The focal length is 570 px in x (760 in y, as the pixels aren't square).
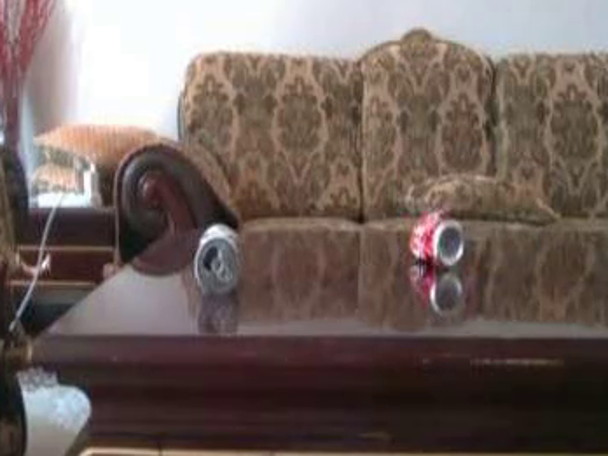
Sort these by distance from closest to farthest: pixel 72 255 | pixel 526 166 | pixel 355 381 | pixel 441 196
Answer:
pixel 355 381
pixel 72 255
pixel 441 196
pixel 526 166

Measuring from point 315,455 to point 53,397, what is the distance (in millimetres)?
1548

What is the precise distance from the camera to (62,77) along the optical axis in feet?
8.509

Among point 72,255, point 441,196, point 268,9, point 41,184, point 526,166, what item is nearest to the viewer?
point 72,255

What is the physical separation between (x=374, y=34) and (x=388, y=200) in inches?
26.21

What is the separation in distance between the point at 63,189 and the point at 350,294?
169.4cm

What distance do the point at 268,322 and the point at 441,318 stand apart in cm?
19.2

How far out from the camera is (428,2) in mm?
2713

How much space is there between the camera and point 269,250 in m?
1.009

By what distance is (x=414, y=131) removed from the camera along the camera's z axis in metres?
2.405

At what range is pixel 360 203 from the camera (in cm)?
237.2

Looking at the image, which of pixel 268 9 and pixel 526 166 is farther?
pixel 268 9

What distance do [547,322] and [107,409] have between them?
1.584 feet

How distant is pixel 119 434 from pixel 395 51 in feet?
6.879

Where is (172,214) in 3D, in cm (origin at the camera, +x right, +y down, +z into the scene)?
(-42.0, -3.3, 175.9)

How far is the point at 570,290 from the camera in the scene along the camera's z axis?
2.533ft

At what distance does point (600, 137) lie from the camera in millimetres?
2437

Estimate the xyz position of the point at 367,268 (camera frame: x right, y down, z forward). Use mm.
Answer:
(95, 48, 899)

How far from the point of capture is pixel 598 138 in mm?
2437

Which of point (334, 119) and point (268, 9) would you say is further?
point (268, 9)

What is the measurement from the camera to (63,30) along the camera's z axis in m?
2.581

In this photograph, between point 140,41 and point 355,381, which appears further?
point 140,41

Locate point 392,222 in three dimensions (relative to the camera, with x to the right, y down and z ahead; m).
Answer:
(0.321, -0.011, 2.189)
